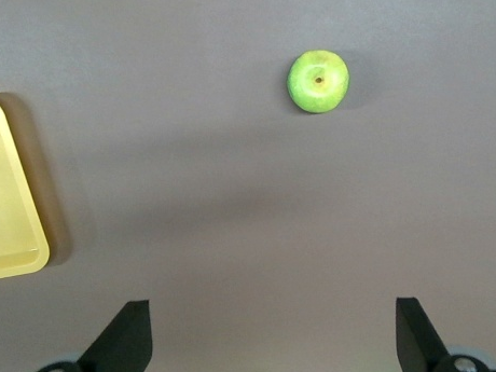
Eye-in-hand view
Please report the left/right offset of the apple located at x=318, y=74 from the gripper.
3.5 centimeters to the right

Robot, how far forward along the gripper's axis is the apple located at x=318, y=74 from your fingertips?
~35.8 centimeters

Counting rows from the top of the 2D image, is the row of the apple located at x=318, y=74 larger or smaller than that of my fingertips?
smaller

